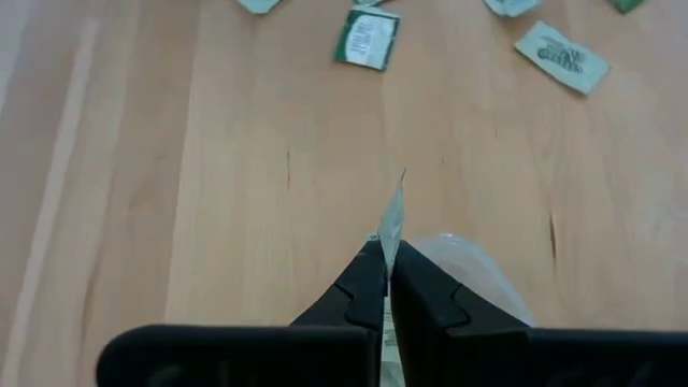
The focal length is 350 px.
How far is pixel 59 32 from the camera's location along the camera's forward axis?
27.4 cm

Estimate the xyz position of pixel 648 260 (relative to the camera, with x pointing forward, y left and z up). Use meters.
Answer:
(0.203, -0.178, -0.037)

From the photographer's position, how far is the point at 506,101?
238 mm

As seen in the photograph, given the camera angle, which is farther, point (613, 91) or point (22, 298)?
point (613, 91)

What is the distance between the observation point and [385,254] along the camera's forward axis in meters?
0.094

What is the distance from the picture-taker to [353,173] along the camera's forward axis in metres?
0.227

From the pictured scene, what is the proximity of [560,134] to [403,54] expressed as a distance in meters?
0.121

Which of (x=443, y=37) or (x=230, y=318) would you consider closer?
(x=230, y=318)

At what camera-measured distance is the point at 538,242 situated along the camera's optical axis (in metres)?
0.209

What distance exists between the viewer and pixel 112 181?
0.761ft

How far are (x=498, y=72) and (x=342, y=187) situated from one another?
0.456ft

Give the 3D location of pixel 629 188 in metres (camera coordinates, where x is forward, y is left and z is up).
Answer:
(0.216, -0.177, 0.005)

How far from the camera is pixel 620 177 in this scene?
219 millimetres

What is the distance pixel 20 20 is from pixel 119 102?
0.125 metres

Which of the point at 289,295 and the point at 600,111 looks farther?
the point at 600,111

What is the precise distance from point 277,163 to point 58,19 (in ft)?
0.745

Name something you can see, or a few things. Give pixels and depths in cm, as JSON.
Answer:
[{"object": "cup", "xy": [468, 270], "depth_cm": 20.5}]

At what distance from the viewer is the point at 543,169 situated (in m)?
0.222
